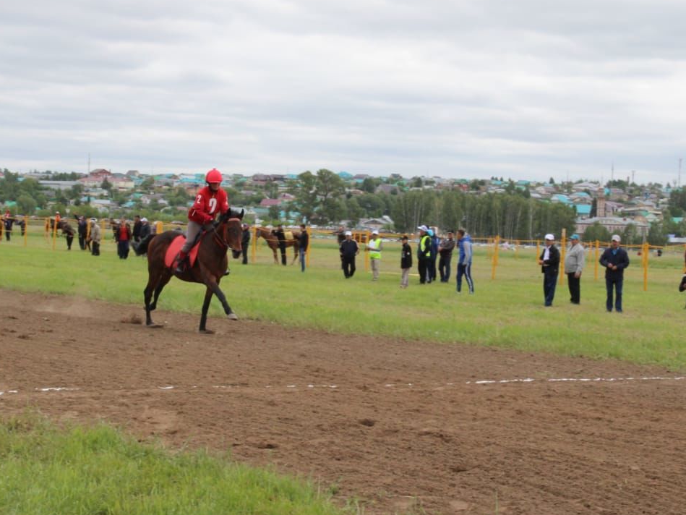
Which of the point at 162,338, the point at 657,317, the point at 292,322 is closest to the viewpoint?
the point at 162,338

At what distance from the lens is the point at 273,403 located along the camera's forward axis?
9.58 m

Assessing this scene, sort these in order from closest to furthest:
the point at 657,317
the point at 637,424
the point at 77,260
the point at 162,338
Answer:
1. the point at 637,424
2. the point at 162,338
3. the point at 657,317
4. the point at 77,260

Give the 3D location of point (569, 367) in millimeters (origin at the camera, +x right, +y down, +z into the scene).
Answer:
(3321, 1603, 13840)

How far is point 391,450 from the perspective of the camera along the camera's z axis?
7734 mm

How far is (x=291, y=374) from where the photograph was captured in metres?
11.9

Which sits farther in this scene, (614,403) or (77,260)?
(77,260)

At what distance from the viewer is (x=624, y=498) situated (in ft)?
21.6

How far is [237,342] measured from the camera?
1513 centimetres

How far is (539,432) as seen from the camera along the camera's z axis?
8.58 meters

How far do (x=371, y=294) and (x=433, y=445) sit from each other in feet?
59.5

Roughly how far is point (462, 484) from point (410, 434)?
151 cm

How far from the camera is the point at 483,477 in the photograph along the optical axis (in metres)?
7.01

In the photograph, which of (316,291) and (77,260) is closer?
(316,291)

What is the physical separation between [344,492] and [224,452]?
51.3 inches

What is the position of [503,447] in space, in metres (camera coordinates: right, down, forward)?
(1.34, 1.59, 7.90)

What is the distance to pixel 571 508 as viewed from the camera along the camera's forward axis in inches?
251

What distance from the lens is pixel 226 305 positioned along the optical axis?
55.0 feet

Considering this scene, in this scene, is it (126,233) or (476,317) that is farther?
(126,233)

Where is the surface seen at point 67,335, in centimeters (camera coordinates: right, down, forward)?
(-438, 124, 1500)

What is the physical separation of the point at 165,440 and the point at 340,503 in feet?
6.99

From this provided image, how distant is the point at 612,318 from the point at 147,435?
15.2m

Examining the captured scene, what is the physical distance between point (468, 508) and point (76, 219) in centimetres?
5037
